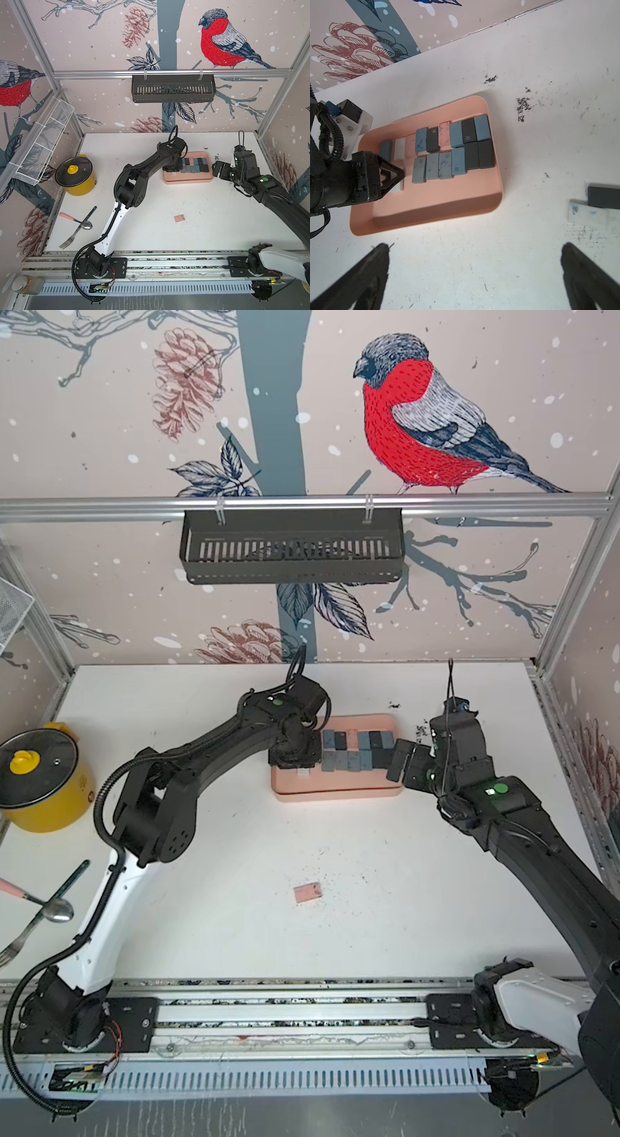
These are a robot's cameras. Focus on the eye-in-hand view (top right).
Need to know: does aligning with the black eraser at pixel (608, 197) require a leftward move of the jaws?
no
how far forward must the claw go to be level with the black eraser at pixel (608, 197)
Measure in inches. No need to be exact. Digits only.
5
